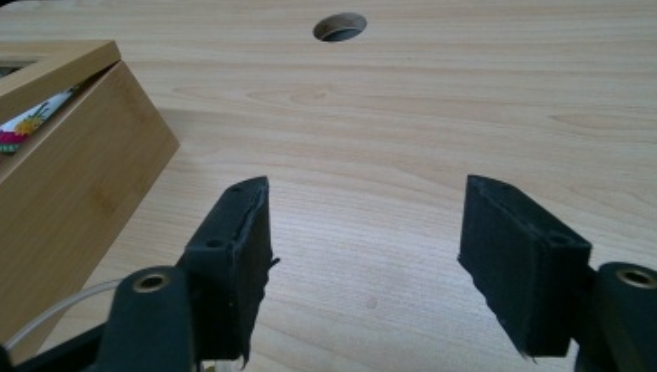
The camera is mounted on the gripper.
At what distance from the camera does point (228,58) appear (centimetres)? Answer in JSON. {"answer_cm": 35.7}
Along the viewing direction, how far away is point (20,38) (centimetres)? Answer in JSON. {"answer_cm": 48.2}
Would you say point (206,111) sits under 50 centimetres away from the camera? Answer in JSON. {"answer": true}
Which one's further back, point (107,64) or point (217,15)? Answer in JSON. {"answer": "point (217,15)"}
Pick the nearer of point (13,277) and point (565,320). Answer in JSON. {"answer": "point (565,320)"}
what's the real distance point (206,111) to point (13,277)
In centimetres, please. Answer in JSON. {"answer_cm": 16.8}
